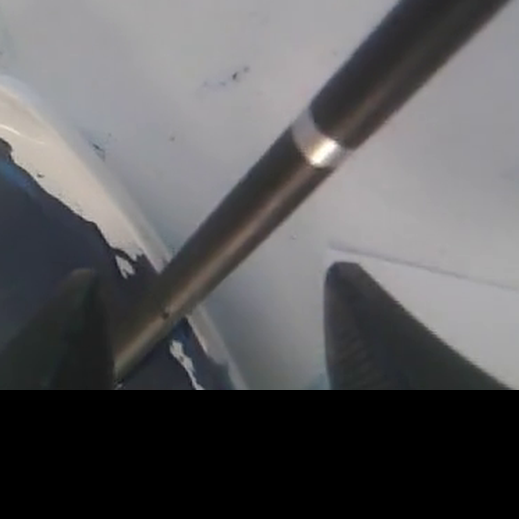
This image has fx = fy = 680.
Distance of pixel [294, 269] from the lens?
That's 0.17 meters.
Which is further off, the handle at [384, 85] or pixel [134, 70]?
Pixel [134, 70].
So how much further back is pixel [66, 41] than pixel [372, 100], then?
Estimated 0.11 meters.
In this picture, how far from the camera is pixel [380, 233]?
It's about 0.15 meters away.
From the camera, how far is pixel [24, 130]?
Somewhere near 0.20 meters.
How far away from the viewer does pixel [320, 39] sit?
It's roughly 0.14 meters from the lens.
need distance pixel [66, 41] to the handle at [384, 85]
~0.13 meters
